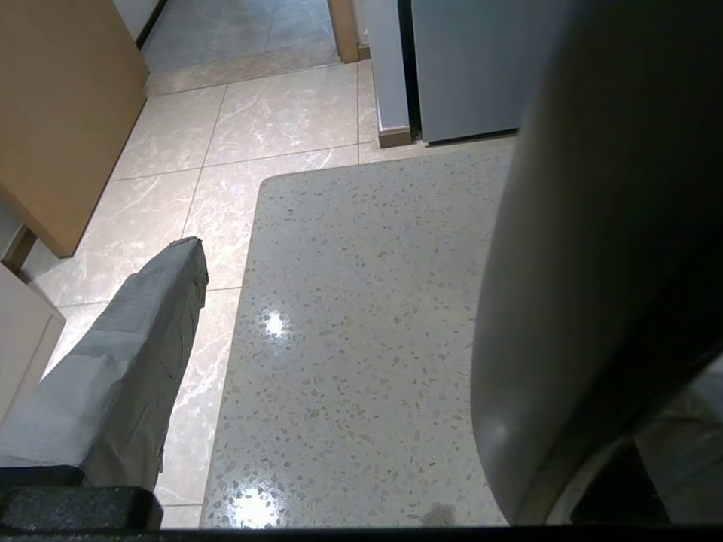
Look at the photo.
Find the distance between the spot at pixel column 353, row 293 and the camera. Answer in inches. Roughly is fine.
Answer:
about 11in
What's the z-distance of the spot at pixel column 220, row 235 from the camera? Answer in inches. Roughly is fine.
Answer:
about 61in
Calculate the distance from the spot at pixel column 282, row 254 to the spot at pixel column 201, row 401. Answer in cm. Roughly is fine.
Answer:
about 99cm
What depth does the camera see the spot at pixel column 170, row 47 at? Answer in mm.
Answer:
about 2524mm
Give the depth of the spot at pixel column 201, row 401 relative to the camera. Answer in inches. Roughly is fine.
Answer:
about 47in
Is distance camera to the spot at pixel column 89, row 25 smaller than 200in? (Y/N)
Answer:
Y
